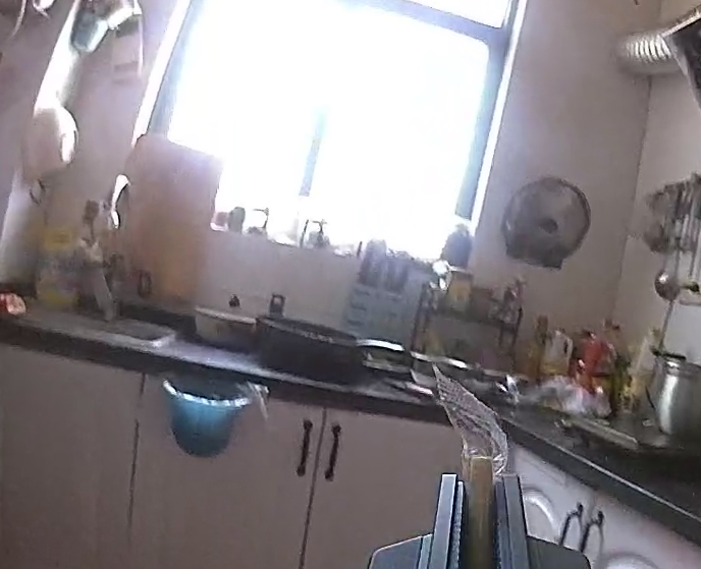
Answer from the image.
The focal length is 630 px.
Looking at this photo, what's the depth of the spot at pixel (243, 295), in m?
About 1.892 meters from the camera.

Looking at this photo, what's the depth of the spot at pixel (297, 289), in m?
About 1.915 meters from the camera.

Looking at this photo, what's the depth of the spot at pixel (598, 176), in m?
About 2.020 meters from the camera.

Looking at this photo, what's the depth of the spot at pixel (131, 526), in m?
About 1.290 meters from the camera.

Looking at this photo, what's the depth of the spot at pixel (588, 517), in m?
About 0.978 meters from the camera.

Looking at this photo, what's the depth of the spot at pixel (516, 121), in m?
About 2.009 meters from the camera.

